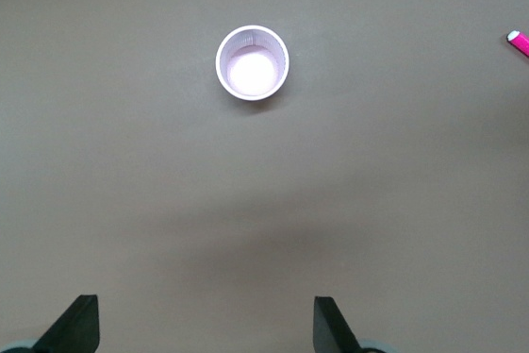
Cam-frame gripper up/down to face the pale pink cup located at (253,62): up
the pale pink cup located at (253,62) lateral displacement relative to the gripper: right: 0.043 m
